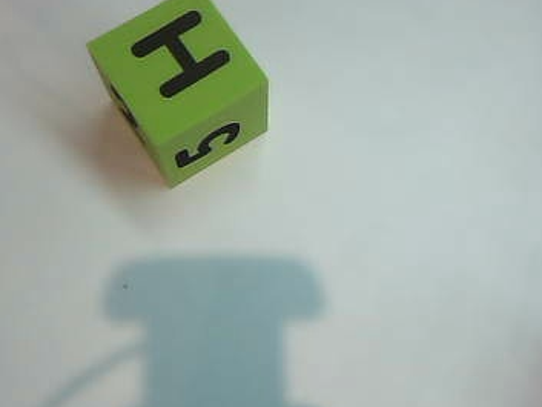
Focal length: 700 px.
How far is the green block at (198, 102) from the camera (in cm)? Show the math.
Real size ~ 6.6 cm
Edges: (143, 14), (229, 152)
Size in the image = sqrt((229 - 143)**2 + (152 - 14)**2) = 163 px
Depth = focal length * real size / size in the image = 700 * 6.6 / 163 = 28.3 cm
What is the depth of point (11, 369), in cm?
28.7
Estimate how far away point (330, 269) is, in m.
0.304
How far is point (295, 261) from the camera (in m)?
0.304
